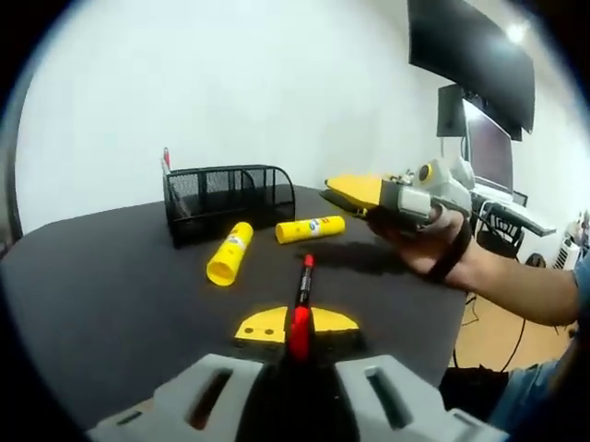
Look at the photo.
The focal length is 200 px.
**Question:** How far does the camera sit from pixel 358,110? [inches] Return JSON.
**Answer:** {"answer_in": 39.1}

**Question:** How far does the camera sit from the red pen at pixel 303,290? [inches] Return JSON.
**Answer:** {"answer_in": 6.7}

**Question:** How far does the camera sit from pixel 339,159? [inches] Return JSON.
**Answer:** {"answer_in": 39.5}

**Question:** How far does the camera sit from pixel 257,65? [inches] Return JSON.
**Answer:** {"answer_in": 22.4}

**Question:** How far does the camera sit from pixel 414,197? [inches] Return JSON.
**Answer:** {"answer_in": 6.1}

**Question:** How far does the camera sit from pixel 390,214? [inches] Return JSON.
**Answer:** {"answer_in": 6.6}

